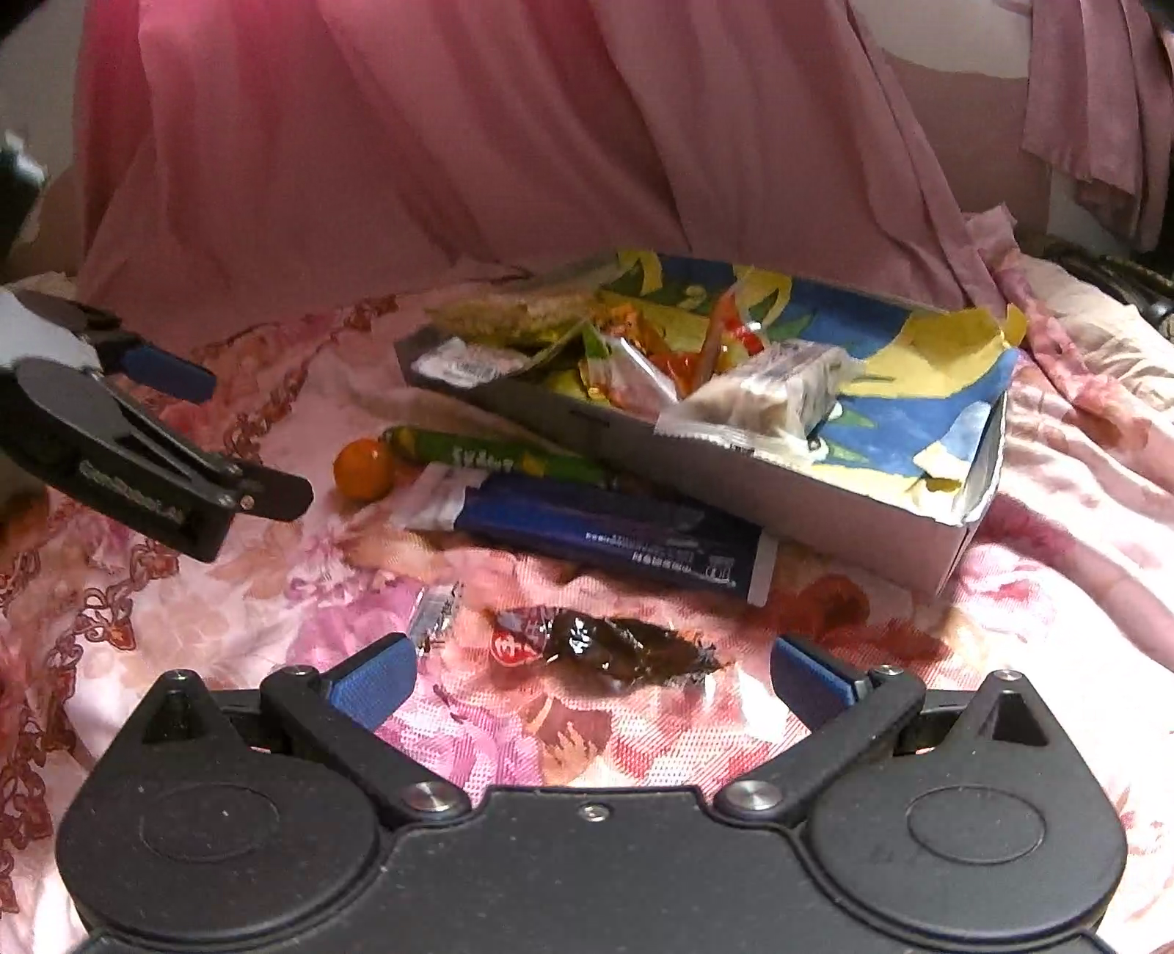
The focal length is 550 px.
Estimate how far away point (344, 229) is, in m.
0.550
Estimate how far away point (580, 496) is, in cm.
24.7
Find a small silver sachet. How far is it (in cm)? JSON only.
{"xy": [434, 613], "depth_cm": 21.4}
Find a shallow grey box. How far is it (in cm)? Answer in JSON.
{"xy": [734, 481], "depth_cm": 21.3}
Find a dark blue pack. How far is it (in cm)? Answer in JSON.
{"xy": [608, 531], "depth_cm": 23.1}
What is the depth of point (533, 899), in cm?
4.2
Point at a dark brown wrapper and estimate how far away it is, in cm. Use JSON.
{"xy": [608, 646], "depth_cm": 19.4}
